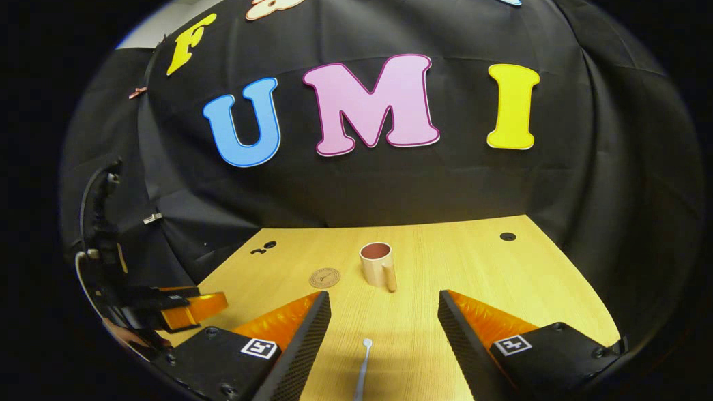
Kindly provide the distance between the black cloth wall at pixel (387,186) and the surface at (317,69). Give it in m. -> ~0.458 meters.
Tell me how far into the scene the black cloth wall at pixel (387,186) sits, measured from the camera. Give it in m. -> ~0.670 meters.
Give me the range from the camera to the surface at (316,155). Give it in m. -> ~0.652 meters.
What's the z-distance of the surface at (363,187) from the camera? Give it in m. -> ~0.687 meters.
So which is further, the surface at (460,226) or the surface at (407,113)? -> The surface at (460,226).
In the actual world, the surface at (363,187) is how far from the surface at (460,226)? Give it in m. -> ~0.349 meters.
Give an estimate of the distance between the surface at (423,192) and the surface at (516,292). Give it in m. -> ~0.431 meters.
